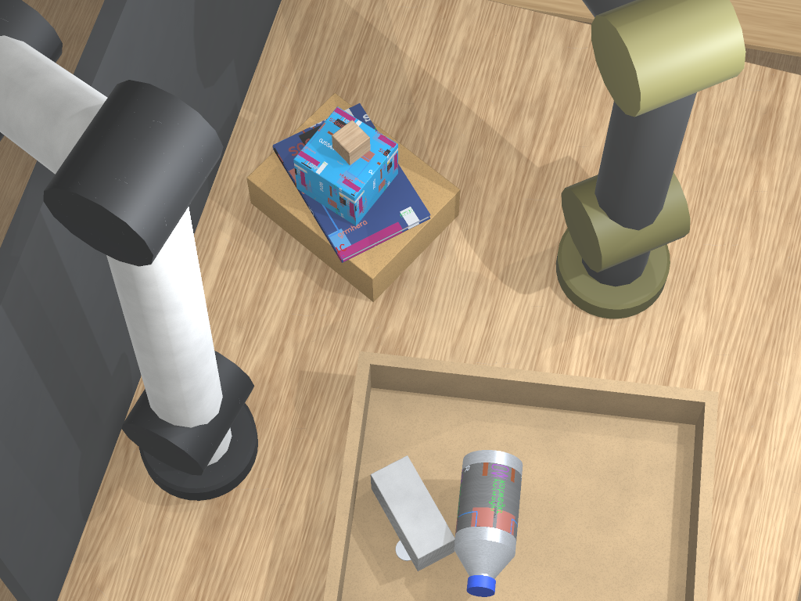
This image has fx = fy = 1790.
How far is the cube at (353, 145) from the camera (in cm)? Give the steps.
Physical size ~ 3.9 cm
Endpoints: (340, 128), (362, 156)
Apparent size = sqrt((362 - 340)**2 + (156 - 128)**2) = 36 px
Distance = focal length * physical size / apparent size = 1790 * 3.9 / 36 = 193.9 cm
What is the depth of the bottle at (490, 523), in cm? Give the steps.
Physical size ~ 6.4 cm
Endpoints: (457, 520), (517, 526)
Apparent size = sqrt((517 - 457)**2 + (526 - 520)**2) = 60 px
Distance = focal length * physical size / apparent size = 1790 * 6.4 / 60 = 190.9 cm
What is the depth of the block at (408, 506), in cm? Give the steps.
Physical size ~ 11.6 cm
Endpoints: (386, 466), (439, 559)
Apparent size = sqrt((439 - 386)**2 + (559 - 466)**2) = 107 px
Distance = focal length * physical size / apparent size = 1790 * 11.6 / 107 = 194.1 cm
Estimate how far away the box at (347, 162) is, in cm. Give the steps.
Physical size ~ 10.4 cm
Endpoints: (322, 203), (370, 127)
Apparent size = sqrt((370 - 322)**2 + (203 - 127)**2) = 90 px
Distance = focal length * physical size / apparent size = 1790 * 10.4 / 90 = 206.8 cm
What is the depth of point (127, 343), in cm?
197.1
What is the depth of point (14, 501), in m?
1.715
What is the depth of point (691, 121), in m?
2.208
